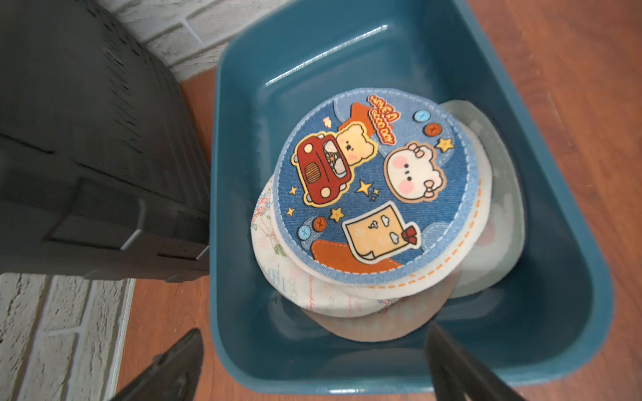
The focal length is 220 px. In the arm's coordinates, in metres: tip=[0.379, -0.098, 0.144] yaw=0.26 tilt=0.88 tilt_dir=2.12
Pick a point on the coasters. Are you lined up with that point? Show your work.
Coasters: pixel (375, 194)
Going straight down, the gripper lands at: (358, 314)
Offset right in the image ~ 0.023 m
Offset up in the image ~ 0.091 m
Image right, in the arm's axes = (cos(yaw), sin(yaw)) = (cos(0.26), sin(0.26)) = (0.966, 0.257)
Image up, in the arm's axes = (-sin(yaw), cos(yaw)) = (-0.257, 0.966)
Move = offset right * image right + offset up * image up = 0.023 * (0.966, 0.257) + 0.091 * (-0.257, 0.966) = (-0.001, 0.094) m
Goal = tip + move = (0.379, -0.098) + (-0.001, 0.094) = (0.378, -0.004) m
Distance to move = sqrt((-0.001)**2 + 0.094**2) = 0.094 m
Lined up (within 0.02 m)? 0.094 >= 0.02, so no
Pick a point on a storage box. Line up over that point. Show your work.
Storage box: pixel (573, 263)
Going straight down, the gripper lands at: (358, 314)
Offset right in the image ~ 0.127 m
Offset up in the image ~ 0.028 m
Image right, in the arm's axes = (cos(yaw), sin(yaw)) = (cos(0.26), sin(0.26)) = (0.966, 0.257)
Image up, in the arm's axes = (-sin(yaw), cos(yaw)) = (-0.257, 0.966)
Move = offset right * image right + offset up * image up = 0.127 * (0.966, 0.257) + 0.028 * (-0.257, 0.966) = (0.115, 0.060) m
Goal = tip + move = (0.379, -0.098) + (0.115, 0.060) = (0.494, -0.038) m
Distance to move = sqrt(0.115**2 + 0.060**2) = 0.130 m
Already lined up (within 0.02 m)? 0.130 >= 0.02, so no
